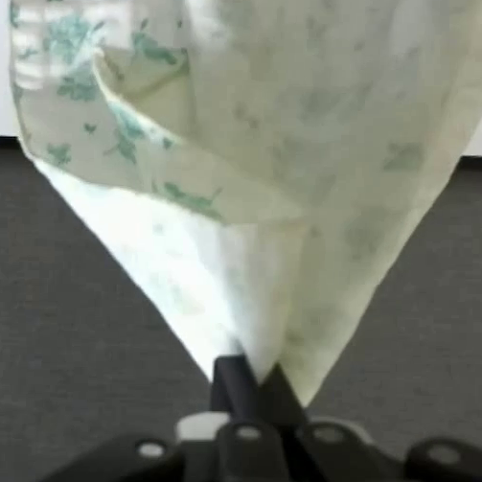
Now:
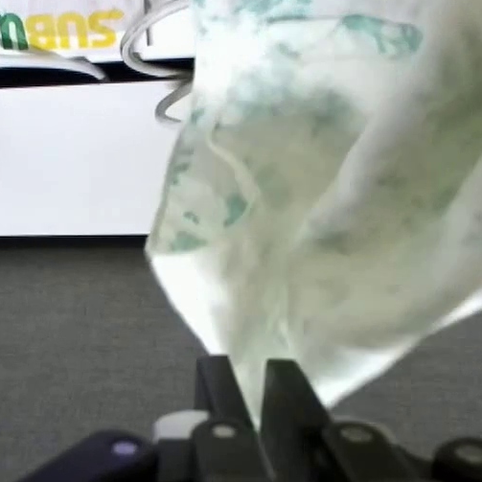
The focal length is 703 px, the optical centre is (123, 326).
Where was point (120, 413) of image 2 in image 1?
out of view
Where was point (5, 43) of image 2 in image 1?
out of view
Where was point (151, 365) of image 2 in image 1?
[10, 255]
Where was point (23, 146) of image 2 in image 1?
out of view
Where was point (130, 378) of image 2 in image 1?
out of view
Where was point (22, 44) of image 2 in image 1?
out of view
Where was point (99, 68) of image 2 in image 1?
out of view
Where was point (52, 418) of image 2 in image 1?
out of view
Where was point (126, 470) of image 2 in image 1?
on the gripper
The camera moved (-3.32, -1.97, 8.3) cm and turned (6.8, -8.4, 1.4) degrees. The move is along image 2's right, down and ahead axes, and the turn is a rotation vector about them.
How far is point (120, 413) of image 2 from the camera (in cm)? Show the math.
In image 1: out of view, so can't triangulate
Depth by eye ≈ 56.7 cm
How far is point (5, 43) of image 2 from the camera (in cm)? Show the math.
In image 1: out of view, so can't triangulate
Depth by eye ≈ 57.5 cm
